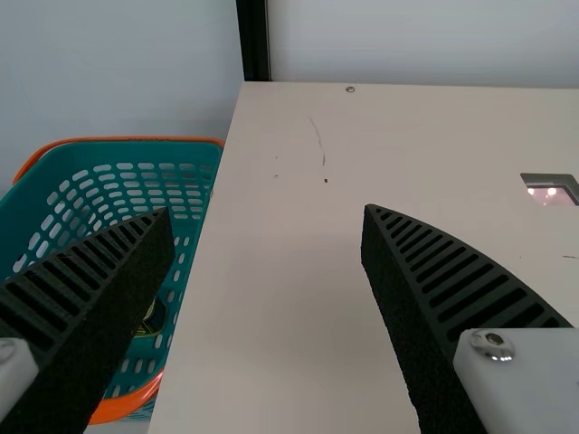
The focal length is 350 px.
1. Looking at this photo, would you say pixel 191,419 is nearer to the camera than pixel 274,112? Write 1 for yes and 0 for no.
1
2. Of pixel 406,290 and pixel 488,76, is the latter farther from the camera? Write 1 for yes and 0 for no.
1
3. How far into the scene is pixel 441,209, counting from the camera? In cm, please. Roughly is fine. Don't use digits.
thirty-eight centimetres
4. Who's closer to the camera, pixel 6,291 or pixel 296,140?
pixel 6,291
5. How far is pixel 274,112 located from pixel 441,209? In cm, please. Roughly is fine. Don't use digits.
twenty-six centimetres
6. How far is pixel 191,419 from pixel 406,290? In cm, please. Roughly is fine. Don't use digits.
twenty-three centimetres
